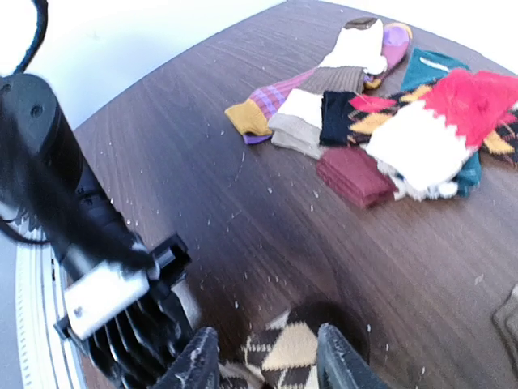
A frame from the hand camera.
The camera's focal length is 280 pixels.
To reach where the argyle sock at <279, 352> sits, must the cloth at <350, 172> move closer to the camera or farther from the camera?
1: closer
2: farther
1
Does a move to the right take the gripper away from the cloth at <350, 172>?
1: No
2: Yes
1
Picture-wise, does getting the argyle sock to the cloth at <350, 172> require moving it down or up?
1: up
2: down
1
